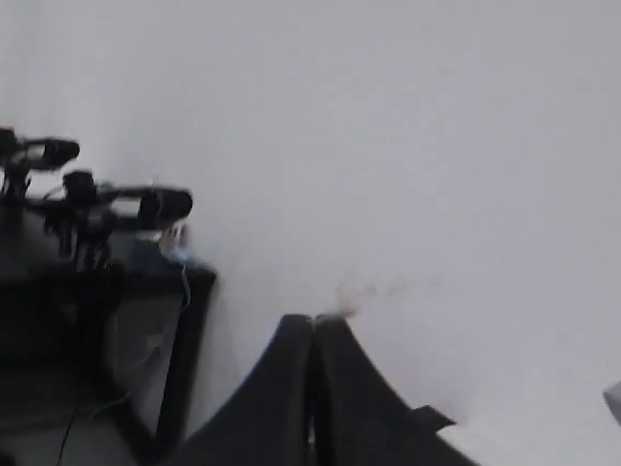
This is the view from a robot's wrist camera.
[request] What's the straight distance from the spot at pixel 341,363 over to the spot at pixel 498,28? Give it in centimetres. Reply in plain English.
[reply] The segment joining the spot at pixel 341,363 and the spot at pixel 498,28 has a length of 33.0 centimetres.
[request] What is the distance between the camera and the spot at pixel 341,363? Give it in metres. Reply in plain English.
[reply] The range from the camera to the spot at pixel 341,363 is 0.094 metres.
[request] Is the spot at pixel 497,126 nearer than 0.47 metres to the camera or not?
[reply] Yes.
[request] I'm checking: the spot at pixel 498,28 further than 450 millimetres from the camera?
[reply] No.
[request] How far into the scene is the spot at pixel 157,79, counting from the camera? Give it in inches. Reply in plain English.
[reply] The camera sees the spot at pixel 157,79 at a depth of 26.2 inches.
